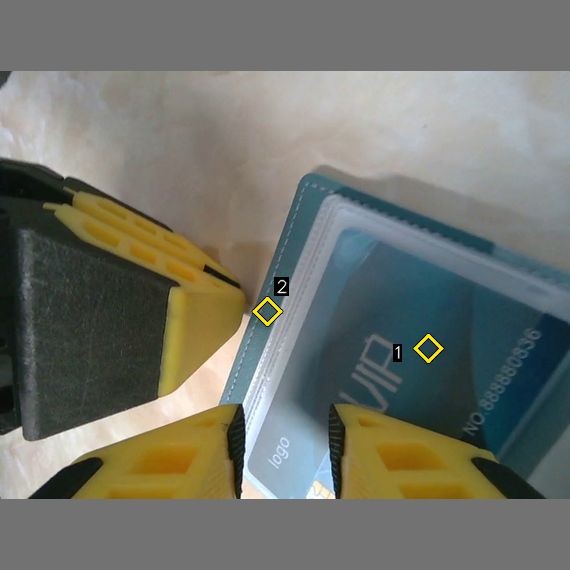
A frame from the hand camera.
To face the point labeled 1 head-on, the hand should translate 3.3 cm to the right and 2.4 cm up.
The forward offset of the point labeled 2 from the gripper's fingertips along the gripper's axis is 2.8 cm.
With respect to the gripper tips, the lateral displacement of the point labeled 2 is 0.6 cm to the left.
